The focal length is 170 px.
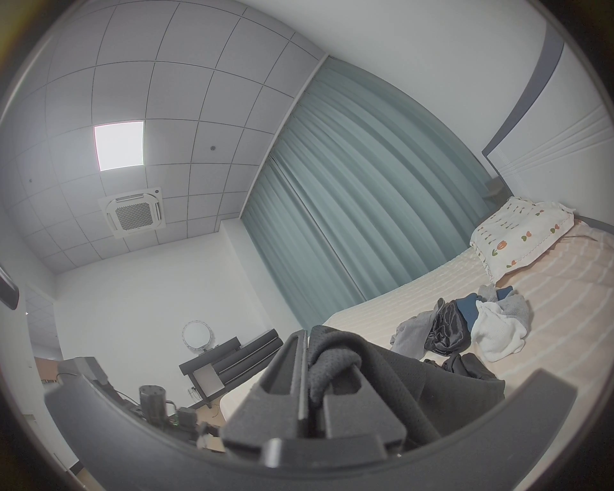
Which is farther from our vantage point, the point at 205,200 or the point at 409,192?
the point at 205,200

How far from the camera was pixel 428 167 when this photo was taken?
1137 millimetres

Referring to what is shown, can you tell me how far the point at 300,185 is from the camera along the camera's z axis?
7.077ft

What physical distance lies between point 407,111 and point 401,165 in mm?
533

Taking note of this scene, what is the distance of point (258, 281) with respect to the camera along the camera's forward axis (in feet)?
9.879

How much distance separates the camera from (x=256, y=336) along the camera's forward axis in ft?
9.057

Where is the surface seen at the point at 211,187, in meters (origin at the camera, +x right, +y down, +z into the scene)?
(-1.541, -0.942, 2.380)

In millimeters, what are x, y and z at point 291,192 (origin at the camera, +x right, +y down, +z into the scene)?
(-219, -760, 2297)

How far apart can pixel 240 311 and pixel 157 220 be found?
85.69 inches

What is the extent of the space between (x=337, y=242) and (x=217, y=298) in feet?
7.895

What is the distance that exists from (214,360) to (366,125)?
3.581 meters

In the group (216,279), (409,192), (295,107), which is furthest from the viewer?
(216,279)

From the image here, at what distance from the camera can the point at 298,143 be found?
2009 millimetres

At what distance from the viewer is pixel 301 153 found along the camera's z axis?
2.017m

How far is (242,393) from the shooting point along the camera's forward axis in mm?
845

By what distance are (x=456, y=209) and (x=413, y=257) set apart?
1.906ft

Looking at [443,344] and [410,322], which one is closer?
[443,344]

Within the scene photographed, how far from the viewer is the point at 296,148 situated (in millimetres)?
2045

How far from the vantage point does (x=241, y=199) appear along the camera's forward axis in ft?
10.061

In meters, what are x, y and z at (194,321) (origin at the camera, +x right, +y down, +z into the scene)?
(-1.901, 1.292, 2.334)

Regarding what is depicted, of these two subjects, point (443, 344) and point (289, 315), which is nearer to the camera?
point (443, 344)

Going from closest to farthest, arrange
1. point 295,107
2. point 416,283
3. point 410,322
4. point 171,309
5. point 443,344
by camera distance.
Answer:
point 443,344 < point 410,322 < point 416,283 < point 295,107 < point 171,309

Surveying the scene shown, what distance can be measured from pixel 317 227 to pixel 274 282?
5.274 feet
